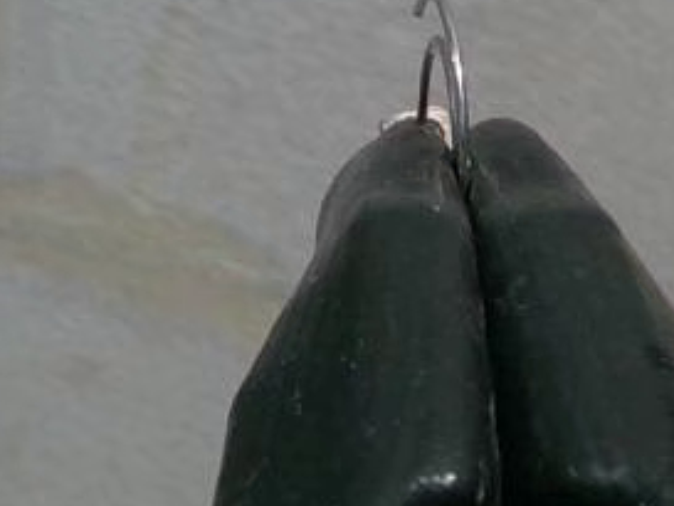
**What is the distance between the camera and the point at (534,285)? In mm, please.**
69 mm.

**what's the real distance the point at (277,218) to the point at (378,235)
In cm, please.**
18.1 cm.

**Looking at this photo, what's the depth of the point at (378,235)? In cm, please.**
7.2 cm.

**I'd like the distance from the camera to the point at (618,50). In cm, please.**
21.4 cm.

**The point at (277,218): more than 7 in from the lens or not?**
Yes.

